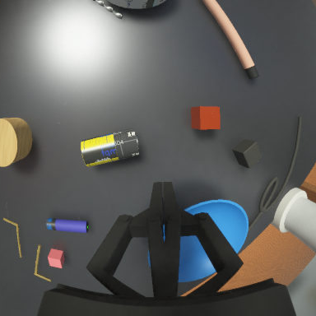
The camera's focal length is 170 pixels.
### what is distance between the cylinder at (8, 141) and the marker at (233, 38)
10.3 inches

### Find the distance between the battery at (110, 147) and the camera.
5.6 inches

### If I'm looking through this camera, how far away is the cube at (56, 258)?
6.5 inches

### Seen from the camera, which is farther off, the bowl at (193, 250) or the marker at (233, 38)?
the bowl

